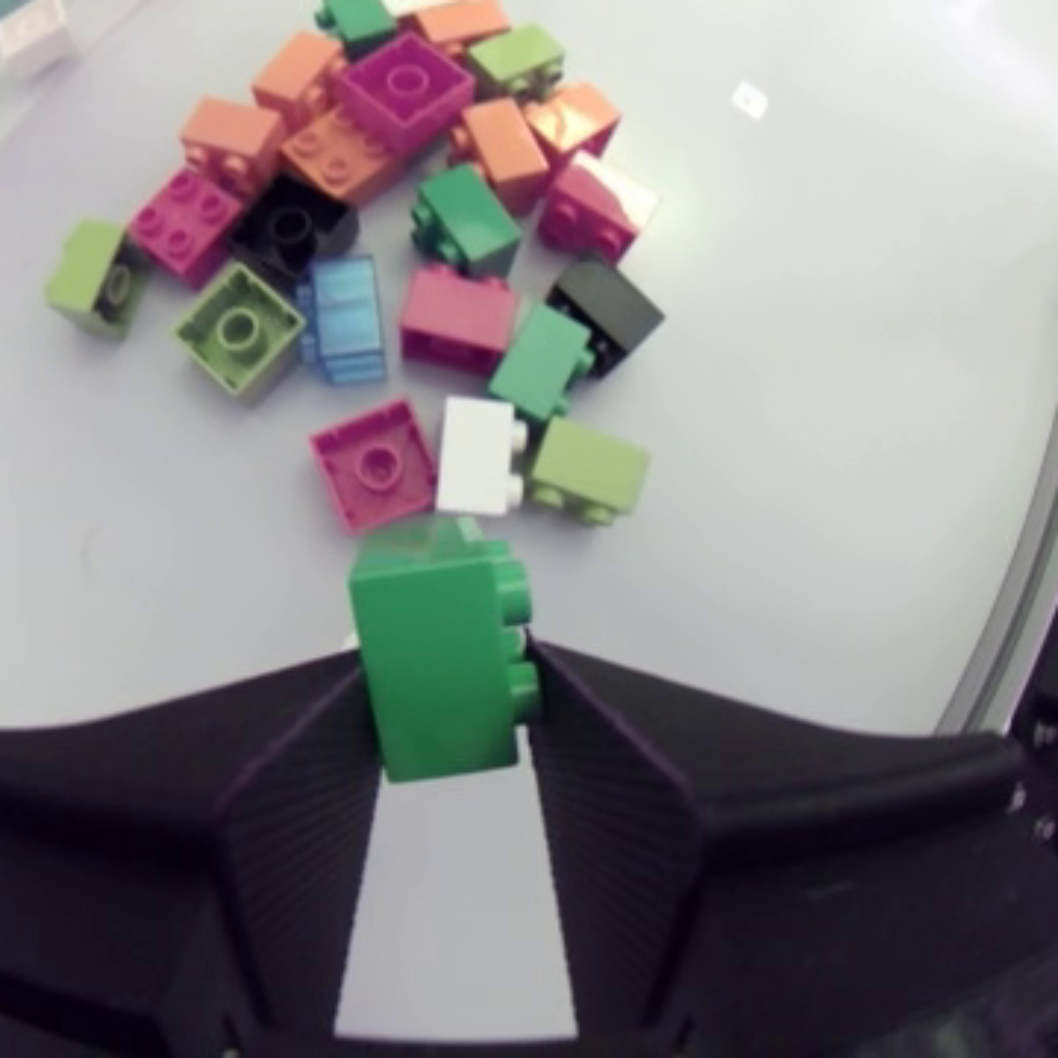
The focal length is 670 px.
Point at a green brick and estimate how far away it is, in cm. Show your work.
Position in the image: (439, 662)
Edges: (361, 658), (524, 633)
Apparent span = sqrt((524 - 361)^2 + (658 - 633)^2) = 165 px
True span: about 2.4 cm
Distance = focal length * true span / apparent span = 670 * 2.4 / 165 = 9.7 cm
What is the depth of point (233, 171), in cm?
19.5
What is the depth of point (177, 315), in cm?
21.4
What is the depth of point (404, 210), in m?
0.223
